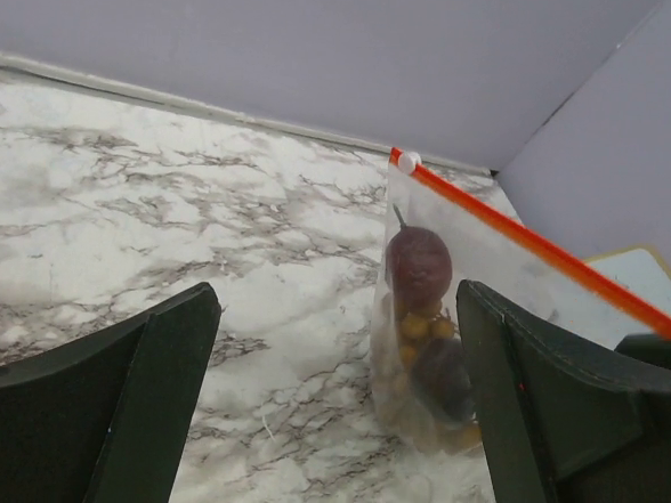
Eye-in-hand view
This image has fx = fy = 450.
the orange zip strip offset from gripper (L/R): 173 mm right
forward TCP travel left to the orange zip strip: 32 mm
